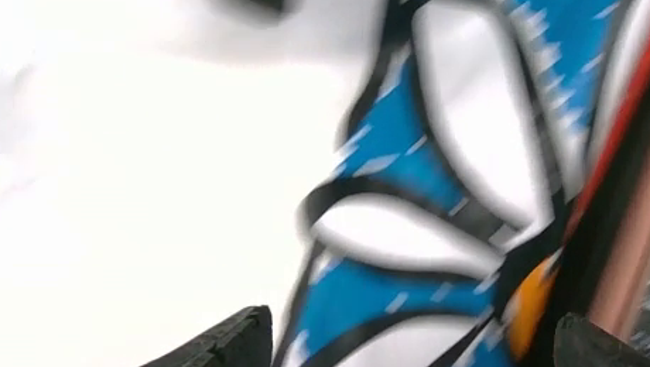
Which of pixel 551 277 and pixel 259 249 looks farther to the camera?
pixel 259 249

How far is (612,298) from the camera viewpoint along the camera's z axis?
0.161 meters

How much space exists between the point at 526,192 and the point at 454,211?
0.071 feet

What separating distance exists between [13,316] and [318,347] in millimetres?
115

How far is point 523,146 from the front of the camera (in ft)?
0.530

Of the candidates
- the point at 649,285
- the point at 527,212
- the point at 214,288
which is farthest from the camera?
the point at 649,285

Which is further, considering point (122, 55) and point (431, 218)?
point (122, 55)

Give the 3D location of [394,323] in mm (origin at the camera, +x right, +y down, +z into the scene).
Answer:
(21, 43, 182)

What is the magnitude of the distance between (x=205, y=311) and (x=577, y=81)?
0.450 feet

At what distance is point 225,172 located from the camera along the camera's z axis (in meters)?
0.208

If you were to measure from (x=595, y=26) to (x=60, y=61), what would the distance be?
0.171 metres

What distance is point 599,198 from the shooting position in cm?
16.5

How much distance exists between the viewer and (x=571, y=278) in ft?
0.549

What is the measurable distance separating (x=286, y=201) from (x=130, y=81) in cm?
6.6

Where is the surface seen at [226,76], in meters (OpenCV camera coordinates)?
(-0.030, -0.033, 0.207)

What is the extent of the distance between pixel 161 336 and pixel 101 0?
111 millimetres

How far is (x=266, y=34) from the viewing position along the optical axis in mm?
202

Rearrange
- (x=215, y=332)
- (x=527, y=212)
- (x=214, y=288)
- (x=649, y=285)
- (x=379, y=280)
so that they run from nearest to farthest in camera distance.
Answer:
(x=215, y=332) < (x=527, y=212) < (x=379, y=280) < (x=214, y=288) < (x=649, y=285)

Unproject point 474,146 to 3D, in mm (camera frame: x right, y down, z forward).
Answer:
(42, -11, 170)

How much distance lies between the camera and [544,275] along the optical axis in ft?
0.536

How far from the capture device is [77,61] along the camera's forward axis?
0.726 feet

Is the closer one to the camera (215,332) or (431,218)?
(215,332)

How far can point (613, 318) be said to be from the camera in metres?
0.159
